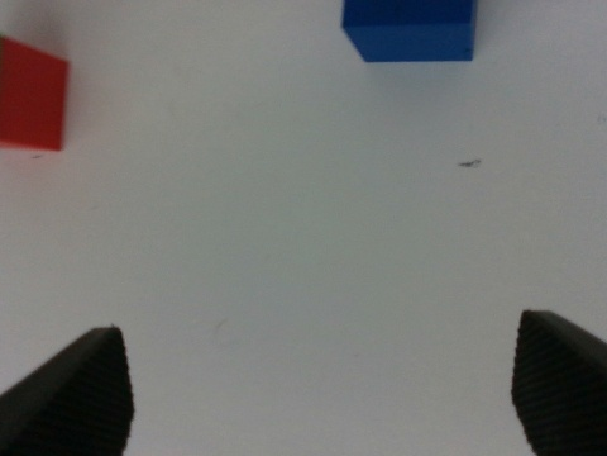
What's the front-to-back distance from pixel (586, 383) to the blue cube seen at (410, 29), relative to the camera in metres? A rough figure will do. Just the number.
0.14
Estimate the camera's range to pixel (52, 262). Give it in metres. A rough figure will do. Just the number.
0.33
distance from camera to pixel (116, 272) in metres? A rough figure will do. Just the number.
0.32
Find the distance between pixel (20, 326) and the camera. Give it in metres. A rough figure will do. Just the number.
0.33
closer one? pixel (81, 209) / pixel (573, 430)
pixel (573, 430)
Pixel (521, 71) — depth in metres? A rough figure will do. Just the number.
0.26
